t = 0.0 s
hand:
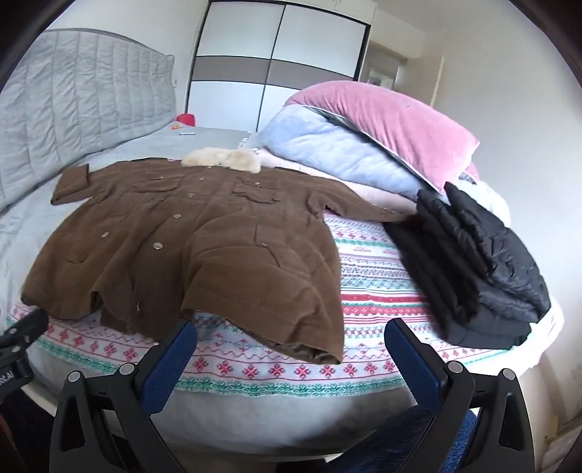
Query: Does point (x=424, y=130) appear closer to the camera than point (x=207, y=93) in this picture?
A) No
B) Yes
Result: B
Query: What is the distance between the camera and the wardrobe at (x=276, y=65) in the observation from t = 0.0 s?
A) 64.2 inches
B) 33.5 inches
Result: A
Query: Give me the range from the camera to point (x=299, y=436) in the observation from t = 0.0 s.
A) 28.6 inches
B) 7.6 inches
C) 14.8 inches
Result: B
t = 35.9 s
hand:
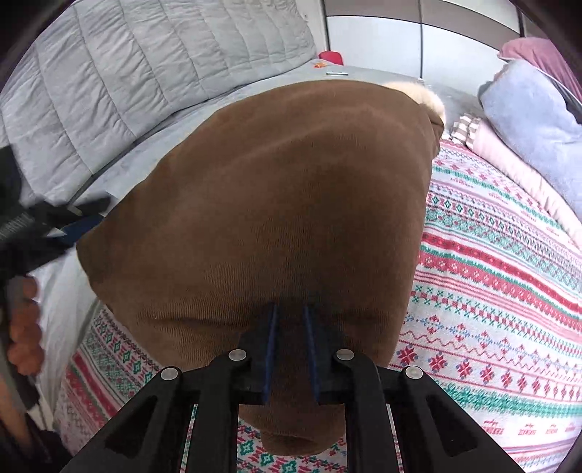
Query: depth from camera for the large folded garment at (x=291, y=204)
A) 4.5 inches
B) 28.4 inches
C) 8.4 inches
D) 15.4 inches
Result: A
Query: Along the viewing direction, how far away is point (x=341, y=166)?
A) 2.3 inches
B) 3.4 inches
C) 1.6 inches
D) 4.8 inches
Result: D
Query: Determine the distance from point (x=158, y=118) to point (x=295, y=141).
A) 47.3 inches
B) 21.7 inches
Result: B
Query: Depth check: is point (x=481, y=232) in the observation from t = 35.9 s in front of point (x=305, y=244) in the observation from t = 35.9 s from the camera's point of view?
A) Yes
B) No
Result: B
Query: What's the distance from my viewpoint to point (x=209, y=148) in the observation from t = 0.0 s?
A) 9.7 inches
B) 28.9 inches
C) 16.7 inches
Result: B
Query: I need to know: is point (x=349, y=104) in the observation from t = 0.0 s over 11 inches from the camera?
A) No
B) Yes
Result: B
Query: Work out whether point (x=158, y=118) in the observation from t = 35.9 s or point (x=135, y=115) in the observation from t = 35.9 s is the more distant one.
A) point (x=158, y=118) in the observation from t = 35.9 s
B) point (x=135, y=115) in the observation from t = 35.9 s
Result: A
